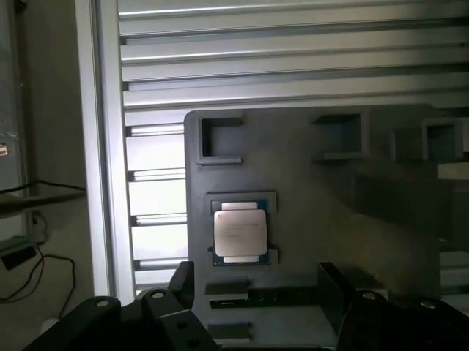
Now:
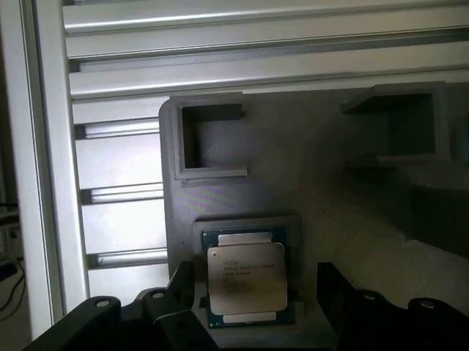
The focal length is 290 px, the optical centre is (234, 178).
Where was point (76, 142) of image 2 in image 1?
[126, 138]
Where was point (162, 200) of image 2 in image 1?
[184, 180]
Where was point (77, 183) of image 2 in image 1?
[126, 167]
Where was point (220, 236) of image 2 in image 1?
[223, 204]
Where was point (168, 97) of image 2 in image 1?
[191, 109]
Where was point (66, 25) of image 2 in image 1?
[122, 58]
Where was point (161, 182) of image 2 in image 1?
[184, 167]
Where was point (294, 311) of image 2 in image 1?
[271, 256]
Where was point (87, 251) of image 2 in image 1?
[131, 214]
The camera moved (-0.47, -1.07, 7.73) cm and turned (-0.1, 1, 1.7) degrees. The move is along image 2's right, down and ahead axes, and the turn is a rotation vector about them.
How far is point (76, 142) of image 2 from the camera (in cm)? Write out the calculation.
In image 1: (126, 138)
Lens distortion: small
Corrected for the turn = (126, 138) rotated by (0.1, -1, -1.7) degrees = (119, 141)
Shift in x = 119 − 76 = 43 px
Pixels from centre = 119 − 234 = -115 px
Depth = (focal length × move right − pixels from centre × move ahead) / shift = (290 × (-0.47) − (-115) × 7.73) / 43 = (-136.3 − (-888.95)) / 43 = 752.65 / 43 = 17.5 cm
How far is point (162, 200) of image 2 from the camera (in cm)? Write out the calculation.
In image 1: (184, 180)
Lens distortion: small
Corrected for the turn = (184, 180) rotated by (0.1, -1, -1.7) degrees = (179, 181)
Shift in y = 181 − 200 = -19 px
Pixels from centre = 181 − 178 = 3 px
Depth = (focal length × move down − pixels from centre × move ahead) / shift = (290 × (-1.07) − 3 × 7.73) / (-19) = (-310.3 − 23.19) / (-19) = -333.49 / (-19) = 17.6 cm
